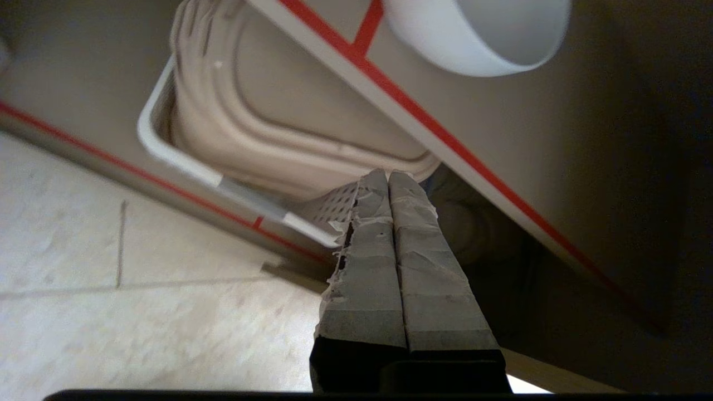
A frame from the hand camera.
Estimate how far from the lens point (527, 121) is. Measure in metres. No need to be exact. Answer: 0.29
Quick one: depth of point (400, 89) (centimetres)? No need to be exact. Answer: 21
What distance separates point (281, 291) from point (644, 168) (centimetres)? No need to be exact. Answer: 59
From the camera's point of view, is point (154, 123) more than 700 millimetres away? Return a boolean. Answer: false
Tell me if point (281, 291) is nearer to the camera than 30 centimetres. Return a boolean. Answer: false
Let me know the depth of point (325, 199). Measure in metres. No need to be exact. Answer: 0.52
